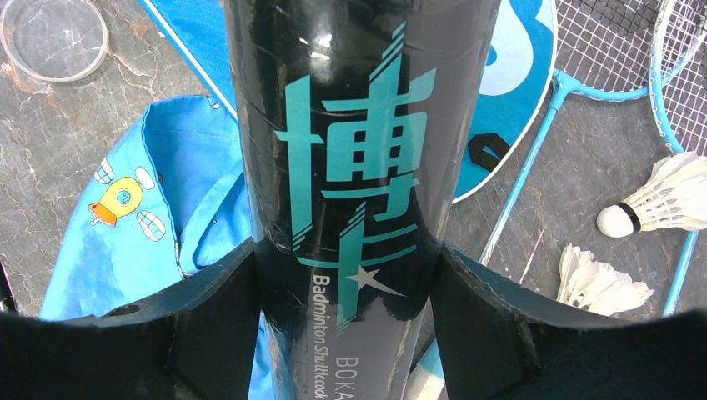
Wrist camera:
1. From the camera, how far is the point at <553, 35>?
262 millimeters
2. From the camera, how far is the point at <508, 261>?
304 millimeters
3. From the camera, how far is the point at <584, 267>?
269 millimeters
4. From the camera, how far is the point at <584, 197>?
311 millimeters
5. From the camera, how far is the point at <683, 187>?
273 millimeters
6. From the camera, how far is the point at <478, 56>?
81 millimeters
